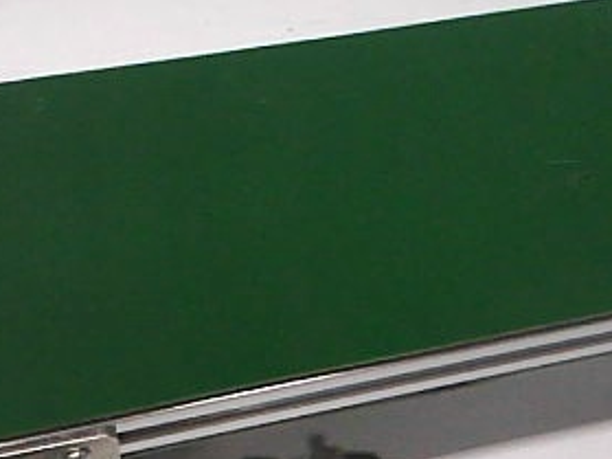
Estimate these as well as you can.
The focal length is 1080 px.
Q: In this picture, how far from the camera is the point at x=121, y=356? In millimeters, please. Answer in a sentence.
A: From where the picture was taken, the point at x=121, y=356 is about 331 millimeters away.
Q: So how far is the point at x=439, y=128 from the point at x=273, y=23? In millimeters, please. Answer in a sentence.
A: Going straight from the point at x=439, y=128 to the point at x=273, y=23 covers 171 millimeters.
Q: Let me know the depth of the point at x=148, y=154. In millimeters, please. Use a full sentence.
A: The distance from the camera to the point at x=148, y=154 comes out to 387 millimeters.
Q: Give me the depth of the point at x=143, y=280. In millimeters, please. Answer in a sentence.
A: From the viewpoint of this photo, the point at x=143, y=280 is 351 millimeters away.
Q: How far off is the point at x=439, y=128 from whoever took this picture? In millimeters, please. Answer in a sentence.
A: The point at x=439, y=128 has a depth from the camera of 404 millimeters.
Q: At what distance from the camera does the point at x=402, y=34 appear? In millimeters, please. Tell me briefly.
A: The point at x=402, y=34 is at a depth of 436 millimeters.
Q: Which of the point at x=273, y=23 or the point at x=452, y=38 is the shorter distance from the camera? Answer in a sentence.
A: Of the point at x=452, y=38 and the point at x=273, y=23, the one nearer the lens is the point at x=452, y=38.
